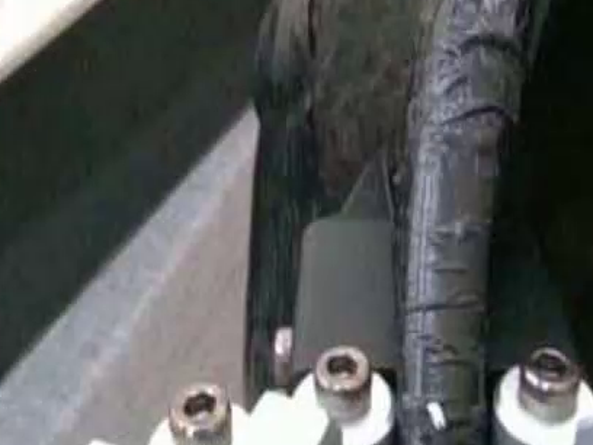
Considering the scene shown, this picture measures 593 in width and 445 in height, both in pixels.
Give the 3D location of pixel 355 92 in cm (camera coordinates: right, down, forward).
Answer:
(1.2, -2.0, 14.4)

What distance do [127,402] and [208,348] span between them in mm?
75

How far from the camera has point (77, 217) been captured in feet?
1.199

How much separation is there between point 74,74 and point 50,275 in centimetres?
7.5

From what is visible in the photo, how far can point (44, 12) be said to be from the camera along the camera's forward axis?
279 mm

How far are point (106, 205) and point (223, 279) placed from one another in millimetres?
96

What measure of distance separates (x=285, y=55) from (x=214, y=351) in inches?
11.85

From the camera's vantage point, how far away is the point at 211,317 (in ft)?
1.451

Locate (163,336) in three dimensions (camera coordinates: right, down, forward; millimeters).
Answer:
(-73, 47, 403)

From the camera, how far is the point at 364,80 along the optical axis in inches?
5.55

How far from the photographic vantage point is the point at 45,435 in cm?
34.0

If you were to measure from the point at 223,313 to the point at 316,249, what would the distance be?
34.4 cm

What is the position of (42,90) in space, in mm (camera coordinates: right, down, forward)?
(-115, -45, 330)

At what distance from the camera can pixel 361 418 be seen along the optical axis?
0.096m

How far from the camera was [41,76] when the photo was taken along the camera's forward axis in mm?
327

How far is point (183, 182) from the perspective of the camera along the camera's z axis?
1.402 feet

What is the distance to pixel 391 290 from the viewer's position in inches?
4.34

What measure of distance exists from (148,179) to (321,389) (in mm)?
322
